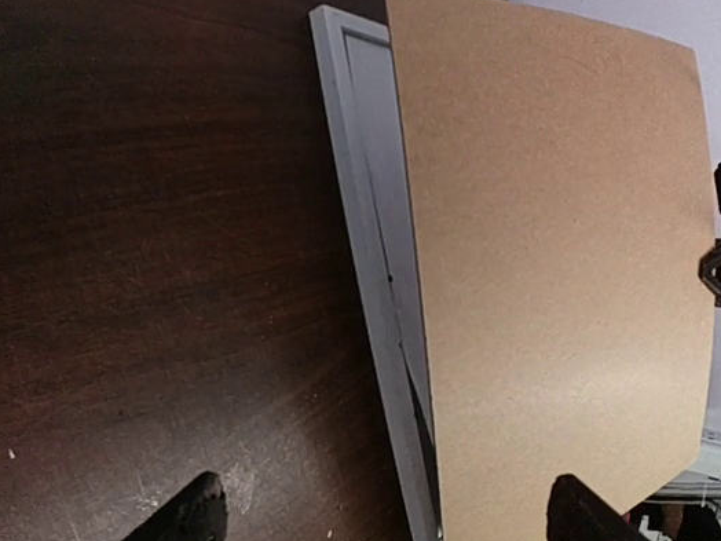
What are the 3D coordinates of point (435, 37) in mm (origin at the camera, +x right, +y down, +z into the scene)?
(39, -123, 222)

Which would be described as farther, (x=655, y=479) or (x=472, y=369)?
(x=655, y=479)

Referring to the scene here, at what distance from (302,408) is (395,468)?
104 mm

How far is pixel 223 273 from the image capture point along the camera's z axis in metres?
0.23

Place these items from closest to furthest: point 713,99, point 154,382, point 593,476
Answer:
point 154,382, point 593,476, point 713,99

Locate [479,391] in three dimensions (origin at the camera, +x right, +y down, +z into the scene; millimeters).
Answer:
(67, 69, 252)

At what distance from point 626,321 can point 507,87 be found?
0.18 m

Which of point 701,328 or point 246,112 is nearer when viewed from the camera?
point 246,112

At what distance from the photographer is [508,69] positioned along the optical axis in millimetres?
238

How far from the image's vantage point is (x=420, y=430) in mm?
327

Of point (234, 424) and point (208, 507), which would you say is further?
point (234, 424)

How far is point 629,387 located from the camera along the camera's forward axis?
0.30m

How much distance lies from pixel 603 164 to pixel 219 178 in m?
0.24

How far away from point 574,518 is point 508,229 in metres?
0.19

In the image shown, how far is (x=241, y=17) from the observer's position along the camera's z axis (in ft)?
0.83

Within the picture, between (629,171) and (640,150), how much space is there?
0.070 feet

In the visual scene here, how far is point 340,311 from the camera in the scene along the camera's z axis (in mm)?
295

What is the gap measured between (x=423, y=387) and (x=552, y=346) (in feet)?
0.35

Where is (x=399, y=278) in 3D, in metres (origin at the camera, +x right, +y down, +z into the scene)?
(0.028, 0.006, 0.331)

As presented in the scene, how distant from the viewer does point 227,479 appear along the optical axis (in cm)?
21.9

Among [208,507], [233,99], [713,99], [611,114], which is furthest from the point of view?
[713,99]

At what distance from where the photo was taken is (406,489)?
1.045 ft

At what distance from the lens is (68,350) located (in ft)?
0.55
